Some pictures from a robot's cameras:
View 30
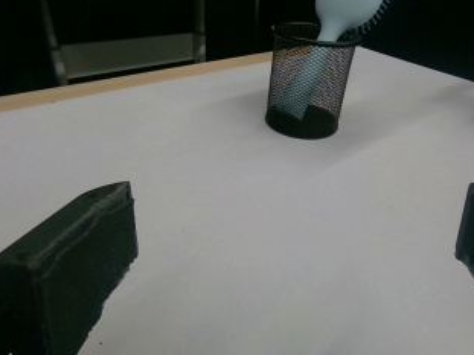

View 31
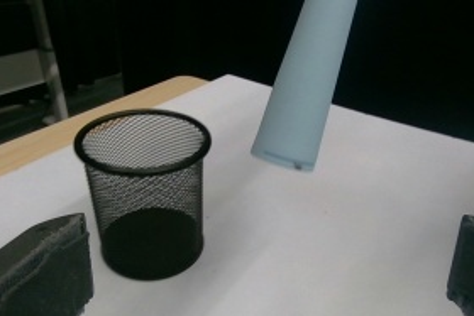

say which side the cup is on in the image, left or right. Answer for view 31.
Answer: left
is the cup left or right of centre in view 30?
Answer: right
